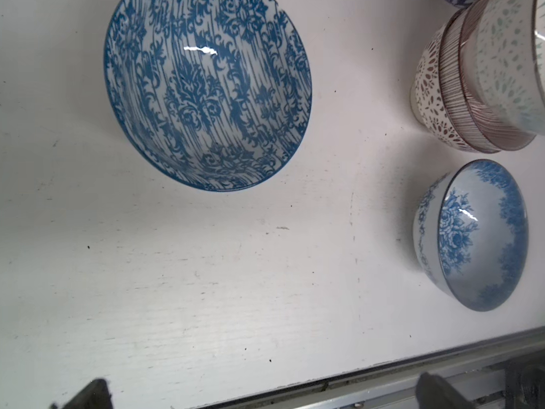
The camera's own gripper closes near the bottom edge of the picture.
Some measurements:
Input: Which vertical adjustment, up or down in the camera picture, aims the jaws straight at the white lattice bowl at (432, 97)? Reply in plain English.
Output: That's a move up.
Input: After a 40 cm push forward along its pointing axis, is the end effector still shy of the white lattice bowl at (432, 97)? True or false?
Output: false
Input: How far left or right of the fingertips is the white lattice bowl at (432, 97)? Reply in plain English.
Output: From here, 12.7 cm to the right.
